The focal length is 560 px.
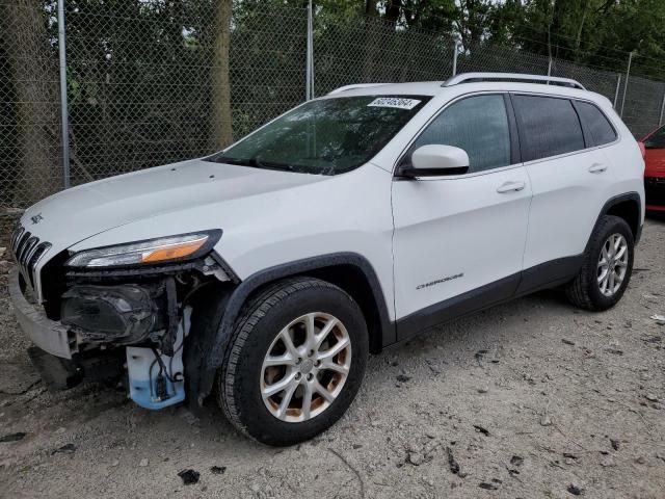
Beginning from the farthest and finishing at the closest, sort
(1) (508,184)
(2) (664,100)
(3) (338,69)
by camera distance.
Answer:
(2) (664,100) > (3) (338,69) > (1) (508,184)

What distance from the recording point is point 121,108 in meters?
6.10

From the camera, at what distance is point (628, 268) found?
4578mm

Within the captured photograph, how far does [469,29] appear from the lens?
13.2 meters

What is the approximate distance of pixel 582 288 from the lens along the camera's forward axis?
428 cm

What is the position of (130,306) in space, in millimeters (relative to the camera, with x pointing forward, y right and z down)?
(2203, -790, 221)

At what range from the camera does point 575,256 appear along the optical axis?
4051 mm

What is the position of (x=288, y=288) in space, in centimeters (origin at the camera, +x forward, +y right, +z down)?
(250, -20, 17)

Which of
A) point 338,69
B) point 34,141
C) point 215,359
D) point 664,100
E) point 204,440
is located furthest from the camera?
point 664,100

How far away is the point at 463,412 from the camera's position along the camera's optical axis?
9.87 feet

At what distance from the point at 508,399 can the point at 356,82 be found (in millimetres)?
5878

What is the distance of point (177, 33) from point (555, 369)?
5265 mm

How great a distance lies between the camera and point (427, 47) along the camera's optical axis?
8.93 metres

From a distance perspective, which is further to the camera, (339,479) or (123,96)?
(123,96)

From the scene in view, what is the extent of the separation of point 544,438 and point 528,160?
5.71 feet

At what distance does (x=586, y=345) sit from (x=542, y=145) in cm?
141

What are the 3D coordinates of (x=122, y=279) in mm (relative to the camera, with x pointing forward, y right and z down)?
(2242, -838, 118)

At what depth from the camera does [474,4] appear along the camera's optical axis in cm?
1466

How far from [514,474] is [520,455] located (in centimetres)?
15

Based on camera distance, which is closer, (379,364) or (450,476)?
(450,476)

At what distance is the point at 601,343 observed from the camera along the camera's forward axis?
12.9 feet

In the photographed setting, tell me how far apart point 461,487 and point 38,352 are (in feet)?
6.75

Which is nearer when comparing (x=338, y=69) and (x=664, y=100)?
(x=338, y=69)
